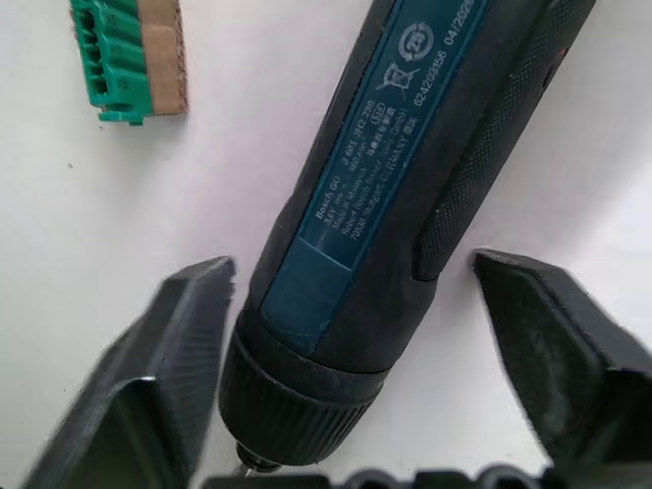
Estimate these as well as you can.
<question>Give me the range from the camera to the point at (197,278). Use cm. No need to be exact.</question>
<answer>9 cm</answer>
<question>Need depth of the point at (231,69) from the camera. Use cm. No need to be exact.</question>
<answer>9 cm</answer>
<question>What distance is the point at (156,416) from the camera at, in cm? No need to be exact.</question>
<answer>6 cm</answer>
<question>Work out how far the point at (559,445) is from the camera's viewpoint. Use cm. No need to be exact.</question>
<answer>7 cm</answer>
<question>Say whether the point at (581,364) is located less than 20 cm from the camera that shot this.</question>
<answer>yes</answer>
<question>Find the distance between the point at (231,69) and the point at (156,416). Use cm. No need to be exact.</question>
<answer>8 cm</answer>
